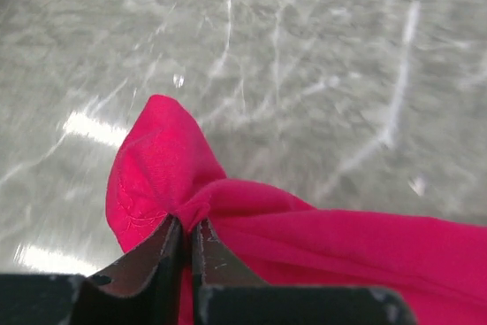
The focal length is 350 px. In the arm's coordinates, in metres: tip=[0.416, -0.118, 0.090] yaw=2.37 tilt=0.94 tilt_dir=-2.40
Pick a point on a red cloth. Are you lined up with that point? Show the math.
Red cloth: at (430, 259)
Where the gripper would land if it went straight down: (185, 210)
Error right in the picture ≈ 0.151 m
Error up in the picture ≈ -0.028 m
Picture right, in the arm's axes = (cos(yaw), sin(yaw)) = (cos(2.37), sin(2.37)) = (-0.717, 0.697)
Picture up, in the arm's axes = (-sin(yaw), cos(yaw)) = (-0.697, -0.717)
Move = error right · picture right + error up · picture up = 0.151 · (-0.717, 0.697) + (-0.028) · (-0.697, -0.717) = (-0.089, 0.125) m
New position = tip + move = (0.416, -0.118) + (-0.089, 0.125) = (0.327, 0.007) m
Length of the move = √((-0.089)² + 0.125²) = 0.153 m
Lined up (within 0.02 m)? 0.153 ≥ 0.02, so no
